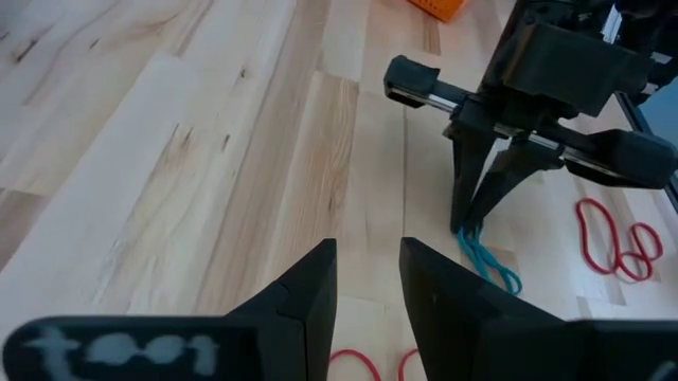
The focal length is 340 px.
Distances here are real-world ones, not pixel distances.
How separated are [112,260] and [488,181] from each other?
0.791 ft

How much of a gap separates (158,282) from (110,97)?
0.150 meters

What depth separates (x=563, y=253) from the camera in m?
0.266

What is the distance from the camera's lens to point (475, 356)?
6.1 centimetres

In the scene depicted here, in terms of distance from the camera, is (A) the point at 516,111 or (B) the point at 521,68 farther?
(A) the point at 516,111

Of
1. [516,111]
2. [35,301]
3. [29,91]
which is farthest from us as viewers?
[29,91]

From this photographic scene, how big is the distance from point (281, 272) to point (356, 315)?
52mm

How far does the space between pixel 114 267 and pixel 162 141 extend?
3.65 inches

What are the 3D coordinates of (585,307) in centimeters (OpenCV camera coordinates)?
(17.5, 8.1, 24.4)

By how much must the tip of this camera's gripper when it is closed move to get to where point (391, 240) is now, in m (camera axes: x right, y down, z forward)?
(0.025, 0.013, 0.128)

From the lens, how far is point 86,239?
7.59 inches

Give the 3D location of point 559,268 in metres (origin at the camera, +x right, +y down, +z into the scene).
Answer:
(0.165, 0.056, 0.257)

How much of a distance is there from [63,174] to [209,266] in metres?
0.110

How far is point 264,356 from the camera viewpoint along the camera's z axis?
0.036 meters

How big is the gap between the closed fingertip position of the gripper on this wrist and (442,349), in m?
0.040

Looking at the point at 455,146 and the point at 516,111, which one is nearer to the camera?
the point at 516,111

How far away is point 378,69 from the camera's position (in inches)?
13.36

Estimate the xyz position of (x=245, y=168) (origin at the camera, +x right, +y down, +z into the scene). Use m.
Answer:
(-0.068, -0.018, 0.242)

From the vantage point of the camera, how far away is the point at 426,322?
0.273 ft

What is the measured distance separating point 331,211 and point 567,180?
0.230 m

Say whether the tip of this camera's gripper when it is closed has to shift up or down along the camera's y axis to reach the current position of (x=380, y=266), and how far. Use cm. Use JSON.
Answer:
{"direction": "down", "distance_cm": 2.8}

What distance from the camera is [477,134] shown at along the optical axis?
0.227 m

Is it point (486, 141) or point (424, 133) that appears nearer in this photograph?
point (486, 141)

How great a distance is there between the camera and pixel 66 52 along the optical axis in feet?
0.862

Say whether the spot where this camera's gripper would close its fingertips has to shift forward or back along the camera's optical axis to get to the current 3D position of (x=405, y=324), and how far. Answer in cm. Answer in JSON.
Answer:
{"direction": "forward", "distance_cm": 9.8}

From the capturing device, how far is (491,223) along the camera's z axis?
0.265 m

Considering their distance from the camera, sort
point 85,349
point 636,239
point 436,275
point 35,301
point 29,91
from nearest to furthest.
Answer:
point 85,349 < point 436,275 < point 35,301 < point 29,91 < point 636,239
